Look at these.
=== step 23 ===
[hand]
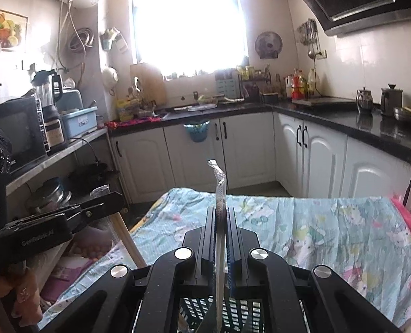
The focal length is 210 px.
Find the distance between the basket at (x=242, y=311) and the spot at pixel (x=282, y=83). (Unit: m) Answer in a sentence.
The actual distance between the basket at (x=242, y=311) and the spot at pixel (x=282, y=83) is close to 1.99 metres.
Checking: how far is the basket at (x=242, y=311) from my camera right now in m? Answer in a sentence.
As far as I can tell, the basket at (x=242, y=311) is 0.21 metres from the camera.
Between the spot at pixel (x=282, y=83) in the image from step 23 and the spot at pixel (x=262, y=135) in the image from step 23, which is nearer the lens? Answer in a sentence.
Out of the spot at pixel (x=262, y=135) in the image from step 23 and the spot at pixel (x=282, y=83) in the image from step 23, closest to the camera is the spot at pixel (x=262, y=135) in the image from step 23.
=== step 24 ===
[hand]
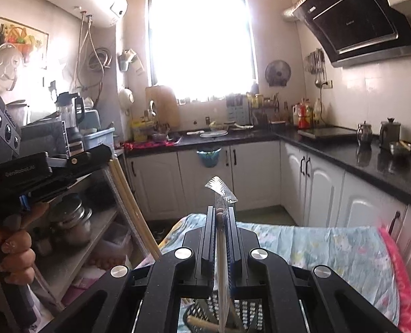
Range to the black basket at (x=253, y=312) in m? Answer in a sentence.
The distance from the camera to the black basket at (x=253, y=312) is 0.30 metres.
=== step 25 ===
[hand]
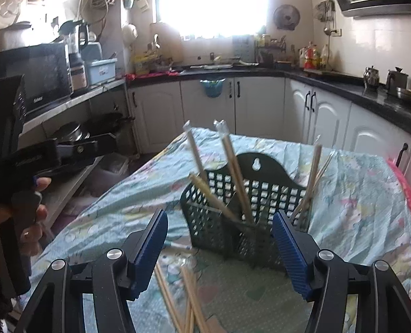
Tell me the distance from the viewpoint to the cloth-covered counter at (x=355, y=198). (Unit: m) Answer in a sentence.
The camera sees the cloth-covered counter at (x=355, y=198) at a depth of 0.38 metres.
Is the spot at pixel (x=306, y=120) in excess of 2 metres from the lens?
no
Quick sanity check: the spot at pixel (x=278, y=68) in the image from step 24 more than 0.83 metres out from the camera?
yes
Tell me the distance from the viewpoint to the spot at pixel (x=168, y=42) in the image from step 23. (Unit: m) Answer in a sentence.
The range from the camera to the spot at pixel (x=168, y=42) in the image from step 23 is 1.76 metres.
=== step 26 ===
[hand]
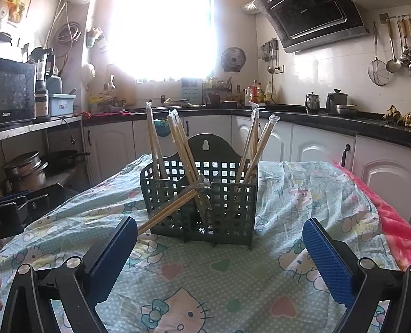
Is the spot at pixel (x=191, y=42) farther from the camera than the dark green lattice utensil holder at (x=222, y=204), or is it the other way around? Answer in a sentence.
Out of the spot at pixel (x=191, y=42) and the dark green lattice utensil holder at (x=222, y=204), the one further from the camera is the spot at pixel (x=191, y=42).
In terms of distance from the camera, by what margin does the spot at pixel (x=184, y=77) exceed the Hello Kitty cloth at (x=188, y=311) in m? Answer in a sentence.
In this image, the spot at pixel (x=184, y=77) is behind the Hello Kitty cloth at (x=188, y=311) by roughly 1.84 metres.
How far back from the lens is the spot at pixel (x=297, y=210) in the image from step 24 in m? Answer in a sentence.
The depth of the spot at pixel (x=297, y=210) in the image from step 24 is 1.39 metres.
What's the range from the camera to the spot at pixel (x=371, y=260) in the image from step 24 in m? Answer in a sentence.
From where the picture was taken, the spot at pixel (x=371, y=260) in the image from step 24 is about 0.39 metres away.
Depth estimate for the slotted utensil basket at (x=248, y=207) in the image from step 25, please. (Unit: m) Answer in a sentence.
The distance from the camera to the slotted utensil basket at (x=248, y=207) in the image from step 25 is 0.30 metres.
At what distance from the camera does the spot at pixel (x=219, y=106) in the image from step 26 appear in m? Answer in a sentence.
The spot at pixel (x=219, y=106) in the image from step 26 has a depth from the camera of 1.98 metres.
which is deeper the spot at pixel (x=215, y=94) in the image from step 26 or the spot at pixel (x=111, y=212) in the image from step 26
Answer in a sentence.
As for the spot at pixel (x=215, y=94) in the image from step 26 and the spot at pixel (x=111, y=212) in the image from step 26, the farther away is the spot at pixel (x=215, y=94) in the image from step 26.
